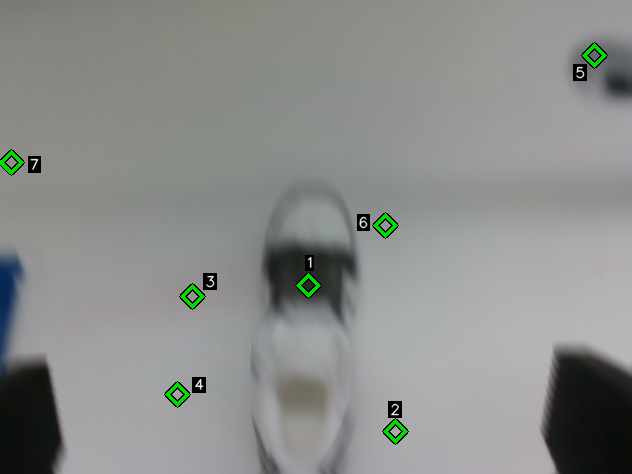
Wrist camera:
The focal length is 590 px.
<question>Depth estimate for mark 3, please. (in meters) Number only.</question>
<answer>0.344</answer>
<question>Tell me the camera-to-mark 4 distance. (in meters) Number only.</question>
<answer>0.323</answer>
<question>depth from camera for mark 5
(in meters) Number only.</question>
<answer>0.409</answer>
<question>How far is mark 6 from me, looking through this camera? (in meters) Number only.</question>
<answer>0.362</answer>
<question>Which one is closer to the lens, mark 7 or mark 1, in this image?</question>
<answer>mark 1</answer>
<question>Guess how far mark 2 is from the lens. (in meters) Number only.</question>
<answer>0.317</answer>
